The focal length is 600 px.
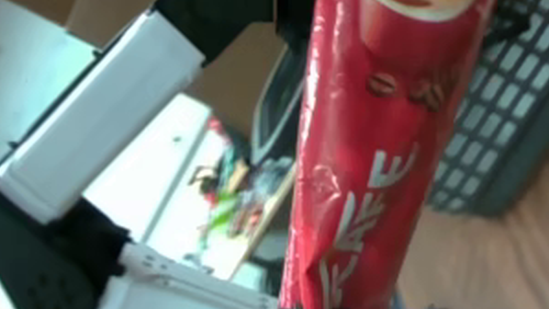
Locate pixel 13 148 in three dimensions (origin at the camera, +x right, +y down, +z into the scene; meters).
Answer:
(-0.192, -0.005, 0.453)

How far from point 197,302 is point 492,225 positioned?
364 mm

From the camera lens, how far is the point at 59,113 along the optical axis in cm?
42.7

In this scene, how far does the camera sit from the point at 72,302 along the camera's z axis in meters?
0.455

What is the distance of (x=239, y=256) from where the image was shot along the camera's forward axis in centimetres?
230.8

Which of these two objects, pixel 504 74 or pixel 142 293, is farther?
pixel 504 74

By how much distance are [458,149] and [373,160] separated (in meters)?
0.573

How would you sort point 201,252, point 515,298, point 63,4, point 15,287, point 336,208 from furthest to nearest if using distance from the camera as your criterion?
point 201,252, point 63,4, point 515,298, point 15,287, point 336,208

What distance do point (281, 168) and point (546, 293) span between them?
62.29 inches

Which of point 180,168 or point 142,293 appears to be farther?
point 180,168

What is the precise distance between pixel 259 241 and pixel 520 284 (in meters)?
1.724

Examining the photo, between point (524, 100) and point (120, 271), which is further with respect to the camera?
point (524, 100)

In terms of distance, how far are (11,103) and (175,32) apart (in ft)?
7.721

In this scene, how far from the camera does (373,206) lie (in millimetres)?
89

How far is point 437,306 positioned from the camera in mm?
710

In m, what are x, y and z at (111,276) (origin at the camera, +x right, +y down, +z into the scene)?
(-0.123, 0.092, 0.469)

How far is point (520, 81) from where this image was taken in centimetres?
60.4

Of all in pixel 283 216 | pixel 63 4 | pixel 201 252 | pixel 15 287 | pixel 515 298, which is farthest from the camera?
pixel 201 252

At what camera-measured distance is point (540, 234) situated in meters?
0.589

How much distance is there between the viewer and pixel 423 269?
783 millimetres

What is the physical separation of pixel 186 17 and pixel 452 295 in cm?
46.8

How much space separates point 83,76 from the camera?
1.418ft

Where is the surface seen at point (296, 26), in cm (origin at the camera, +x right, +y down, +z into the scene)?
(1.6, -9.1, 42.1)
